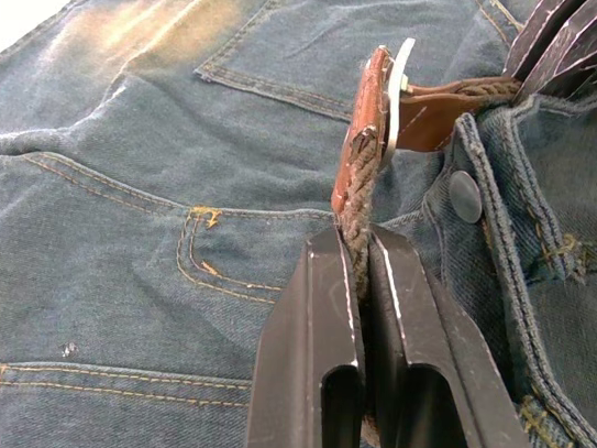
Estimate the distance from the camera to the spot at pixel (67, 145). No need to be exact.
Approximately 24 cm.

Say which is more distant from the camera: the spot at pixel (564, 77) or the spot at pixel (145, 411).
The spot at pixel (145, 411).

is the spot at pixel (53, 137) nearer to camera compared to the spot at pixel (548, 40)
No.

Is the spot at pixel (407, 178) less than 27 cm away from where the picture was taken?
Yes.

